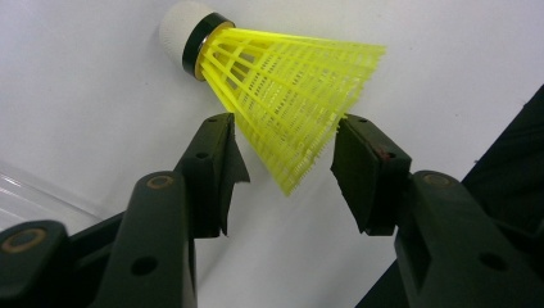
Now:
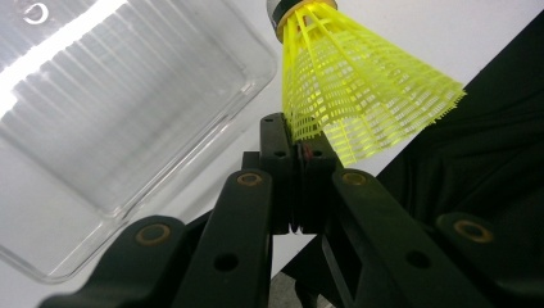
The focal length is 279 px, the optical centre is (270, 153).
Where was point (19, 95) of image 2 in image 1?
out of view
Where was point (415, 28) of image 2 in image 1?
[381, 80]
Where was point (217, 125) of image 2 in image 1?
hidden
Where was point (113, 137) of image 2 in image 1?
out of view
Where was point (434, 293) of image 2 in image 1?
on the gripper
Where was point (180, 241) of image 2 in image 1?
on the gripper
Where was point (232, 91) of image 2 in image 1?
hidden
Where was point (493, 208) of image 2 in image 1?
out of view
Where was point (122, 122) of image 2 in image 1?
out of view
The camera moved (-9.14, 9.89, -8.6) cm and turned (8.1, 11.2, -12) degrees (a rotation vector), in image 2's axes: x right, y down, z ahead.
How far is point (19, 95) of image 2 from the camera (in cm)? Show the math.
In image 1: out of view, so can't triangulate
Estimated depth: about 17.8 cm
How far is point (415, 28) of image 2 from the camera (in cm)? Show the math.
In image 1: (381, 80)
Lens distortion: small
Corrected for the turn = (381, 80) rotated by (-8.1, -11.2, 12) degrees = (328, 141)
Shift in y = 141 - 28 = 113 px
Pixels from centre = 141 - 153 = -12 px
Depth = (focal length * move down - pixels from centre * move ahead) / shift = (279 * 9.89 - (-12) * (-8.6)) / 113 = (2759.31 - 103.2) / 113 = 2656.11 / 113 = 23.5 cm
